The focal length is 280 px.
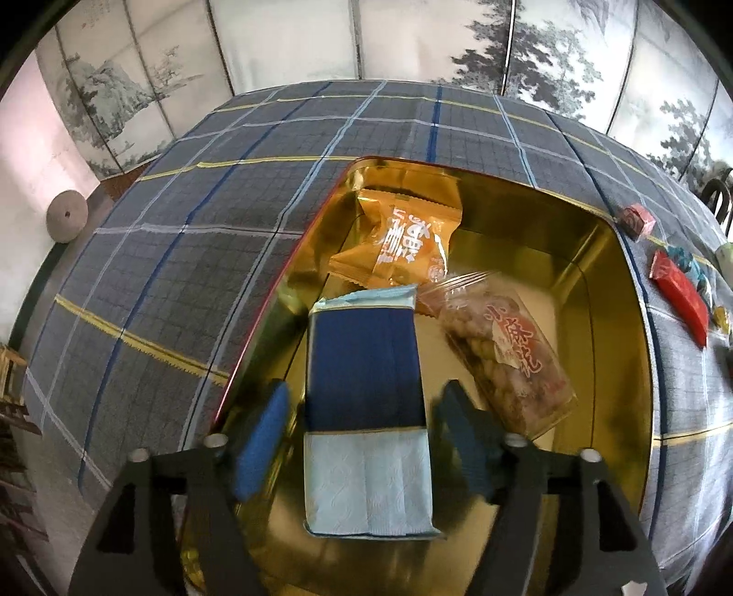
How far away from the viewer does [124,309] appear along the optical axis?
17.3 centimetres

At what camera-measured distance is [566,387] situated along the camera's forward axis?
11.1cm

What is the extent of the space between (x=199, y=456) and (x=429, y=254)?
0.448 feet

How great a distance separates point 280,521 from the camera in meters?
0.105

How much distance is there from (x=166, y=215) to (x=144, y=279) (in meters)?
0.085

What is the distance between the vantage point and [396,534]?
88 mm

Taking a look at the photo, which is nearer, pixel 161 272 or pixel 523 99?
pixel 161 272

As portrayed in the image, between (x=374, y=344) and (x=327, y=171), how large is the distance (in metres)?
0.179

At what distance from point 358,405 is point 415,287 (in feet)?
0.221

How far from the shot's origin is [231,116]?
0.361m

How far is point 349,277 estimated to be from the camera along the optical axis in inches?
6.02

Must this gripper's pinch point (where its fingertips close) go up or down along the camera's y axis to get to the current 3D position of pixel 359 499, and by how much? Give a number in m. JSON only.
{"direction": "down", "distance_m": 0.041}

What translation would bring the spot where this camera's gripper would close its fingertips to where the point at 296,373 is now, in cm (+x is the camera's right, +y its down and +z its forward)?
(-3.6, -0.3, 1.1)

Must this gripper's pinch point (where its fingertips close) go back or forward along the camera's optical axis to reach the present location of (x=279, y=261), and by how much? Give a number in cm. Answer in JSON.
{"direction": "forward", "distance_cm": 5.2}

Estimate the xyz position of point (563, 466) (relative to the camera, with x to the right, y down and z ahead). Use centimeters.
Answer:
(6.1, 4.8, 6.1)

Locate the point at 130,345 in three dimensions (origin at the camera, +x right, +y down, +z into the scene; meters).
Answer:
(-0.176, 0.025, 0.156)

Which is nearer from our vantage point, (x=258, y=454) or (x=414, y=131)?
(x=258, y=454)

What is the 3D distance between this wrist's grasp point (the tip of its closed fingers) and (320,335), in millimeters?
32

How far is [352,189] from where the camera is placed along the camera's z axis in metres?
0.158

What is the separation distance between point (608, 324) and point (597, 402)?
0.047 meters

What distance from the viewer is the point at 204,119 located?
0.385 m

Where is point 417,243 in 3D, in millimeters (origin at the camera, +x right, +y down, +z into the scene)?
(27, -36, 143)

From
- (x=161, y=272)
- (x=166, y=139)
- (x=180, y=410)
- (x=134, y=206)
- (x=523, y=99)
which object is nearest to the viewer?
(x=180, y=410)

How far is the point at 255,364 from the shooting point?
0.358ft

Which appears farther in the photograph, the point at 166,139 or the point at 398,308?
the point at 166,139

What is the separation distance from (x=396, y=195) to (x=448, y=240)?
0.156 ft

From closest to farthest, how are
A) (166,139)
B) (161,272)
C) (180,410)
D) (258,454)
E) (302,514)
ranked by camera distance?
(258,454)
(302,514)
(180,410)
(161,272)
(166,139)
